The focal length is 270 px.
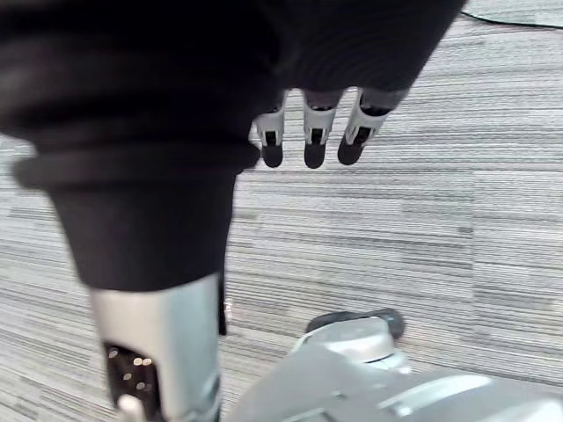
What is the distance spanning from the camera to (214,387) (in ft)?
0.322

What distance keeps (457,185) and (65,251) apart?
3.326 feet

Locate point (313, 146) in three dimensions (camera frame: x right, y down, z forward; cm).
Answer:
(2.9, -5.6, 19.6)

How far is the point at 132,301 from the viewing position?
0.082 meters

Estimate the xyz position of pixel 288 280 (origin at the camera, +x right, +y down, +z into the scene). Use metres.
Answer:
(0.032, 0.129, 0.572)

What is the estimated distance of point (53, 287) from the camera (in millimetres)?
762

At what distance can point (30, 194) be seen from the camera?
2.885 feet

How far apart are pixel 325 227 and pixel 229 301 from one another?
10.84 inches

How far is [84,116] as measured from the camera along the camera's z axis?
0.067m

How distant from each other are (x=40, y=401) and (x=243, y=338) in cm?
62.3

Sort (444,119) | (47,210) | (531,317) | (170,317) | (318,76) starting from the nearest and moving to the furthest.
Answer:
(318,76), (170,317), (531,317), (444,119), (47,210)

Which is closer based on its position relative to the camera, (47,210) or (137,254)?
(137,254)

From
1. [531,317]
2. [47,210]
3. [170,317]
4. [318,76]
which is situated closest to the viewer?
[318,76]

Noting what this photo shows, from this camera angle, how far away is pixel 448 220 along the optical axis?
1.655 ft

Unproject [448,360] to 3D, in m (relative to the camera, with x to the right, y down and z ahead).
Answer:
(0.309, 0.248, 0.467)

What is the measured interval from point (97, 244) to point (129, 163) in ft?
0.095

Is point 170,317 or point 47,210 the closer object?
point 170,317

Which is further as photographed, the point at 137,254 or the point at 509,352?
the point at 509,352

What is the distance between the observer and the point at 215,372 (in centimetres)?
9.8

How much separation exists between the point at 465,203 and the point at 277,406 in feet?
1.611

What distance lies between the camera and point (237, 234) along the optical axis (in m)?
0.626

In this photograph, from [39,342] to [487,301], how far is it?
1099 mm

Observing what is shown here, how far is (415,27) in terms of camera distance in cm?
4.9
